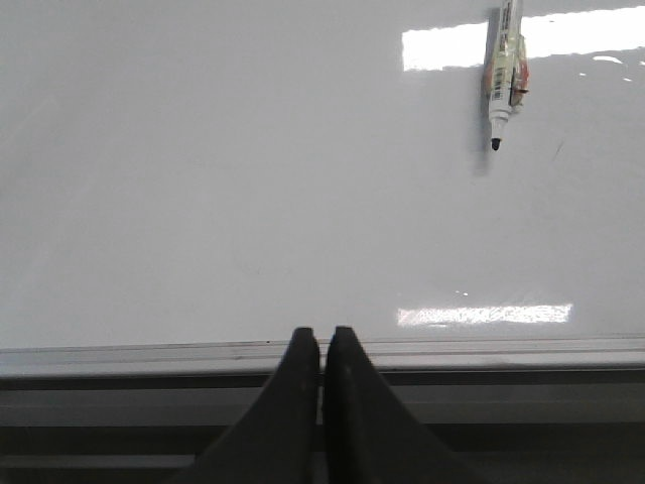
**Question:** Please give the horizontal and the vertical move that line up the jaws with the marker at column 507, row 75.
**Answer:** right: 12.8 centimeters and up: 4.6 centimeters

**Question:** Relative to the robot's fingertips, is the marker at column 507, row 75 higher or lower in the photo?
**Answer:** higher

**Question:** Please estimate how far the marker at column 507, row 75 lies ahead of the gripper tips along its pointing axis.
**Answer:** 25.2 centimeters

